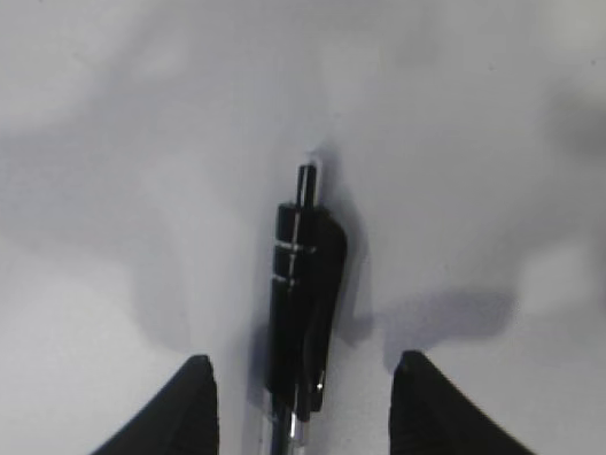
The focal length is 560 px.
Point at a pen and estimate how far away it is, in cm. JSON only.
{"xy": [310, 249], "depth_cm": 11.7}
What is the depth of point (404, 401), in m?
0.106
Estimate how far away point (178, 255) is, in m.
0.126
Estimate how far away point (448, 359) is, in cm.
13.3
